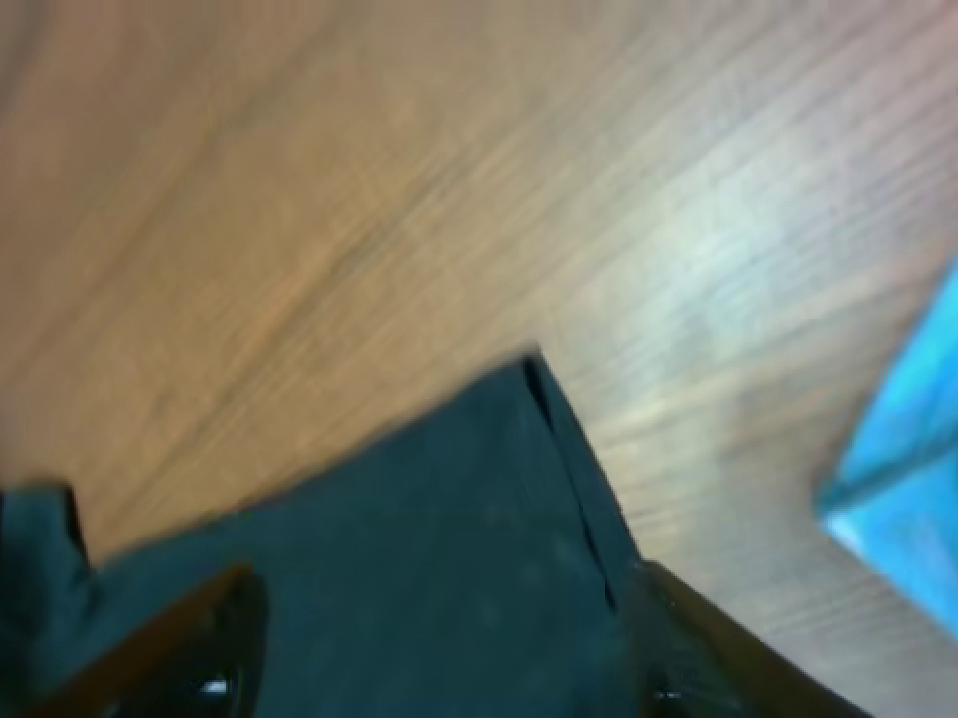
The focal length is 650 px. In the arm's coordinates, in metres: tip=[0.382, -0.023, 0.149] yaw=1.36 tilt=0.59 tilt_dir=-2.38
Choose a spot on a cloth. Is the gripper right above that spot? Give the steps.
Cloth: pixel (953, 495)
Spot straight below the gripper: (655, 413)
Gap right in the image ≈ 0.086 m
Gap up in the image ≈ -0.013 m
Image right, in the arm's axes = (cos(yaw), sin(yaw)) = (cos(1.36), sin(1.36)) = (0.209, 0.978)
Image up, in the arm's axes = (-sin(yaw), cos(yaw)) = (-0.978, 0.209)
Move = gap right × image right + gap up × image up = 0.086 × (0.209, 0.978) + (-0.013) × (-0.978, 0.209) = (0.031, 0.081) m
New position = tip + move = (0.382, -0.023) + (0.031, 0.081) = (0.413, 0.058) m
Length of the move = √(0.031² + 0.081²) = 0.087 m
Lined up (within 0.02 m)? 0.087 ≥ 0.02, so no
